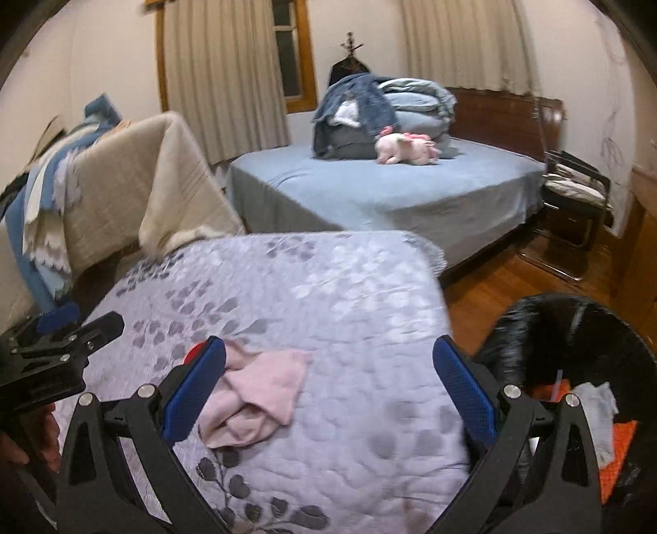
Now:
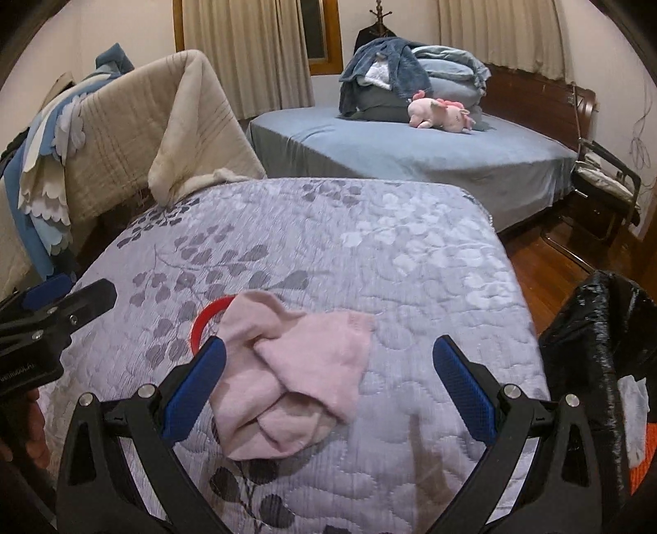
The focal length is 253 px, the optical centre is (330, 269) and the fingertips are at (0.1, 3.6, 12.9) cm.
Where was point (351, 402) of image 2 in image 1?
[286, 411]
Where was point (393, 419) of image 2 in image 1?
[318, 424]
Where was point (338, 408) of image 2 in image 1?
[276, 414]
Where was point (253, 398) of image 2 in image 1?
[221, 406]
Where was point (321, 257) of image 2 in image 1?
[277, 308]
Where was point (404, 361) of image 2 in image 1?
[330, 385]
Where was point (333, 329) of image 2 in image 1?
[278, 362]
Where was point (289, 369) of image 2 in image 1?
[244, 388]
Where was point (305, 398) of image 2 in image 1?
[256, 408]
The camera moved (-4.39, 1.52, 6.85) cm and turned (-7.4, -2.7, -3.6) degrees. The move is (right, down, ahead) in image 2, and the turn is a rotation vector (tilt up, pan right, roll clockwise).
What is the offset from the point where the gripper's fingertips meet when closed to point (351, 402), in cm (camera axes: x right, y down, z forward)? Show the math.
Match in image 1: (286, 411)
Lens distortion: too large to triangulate
Estimated depth: about 12.7 cm
Right of the camera: about 1.2 cm
Down from the camera: about 7.4 cm
From the fingertips = (right, down, depth) - fingertips = (1.2, 7.4, 12.7) - (0.1, 3.6, 12.9) = (1.1, 3.8, -0.2) cm
Would closing now pinch that exact spot? no
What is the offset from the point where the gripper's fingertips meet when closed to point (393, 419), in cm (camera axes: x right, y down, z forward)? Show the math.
Match in image 1: (318, 424)
Lens distortion: too large to triangulate
Estimated depth: about 12.5 cm
Right of the camera: about 3.7 cm
Down from the camera: about 8.7 cm
From the fingertips = (right, down, depth) - fingertips = (3.7, 8.7, 12.5) - (0.1, 3.6, 12.9) = (3.6, 5.1, -0.4) cm
Would closing now pinch that exact spot? no
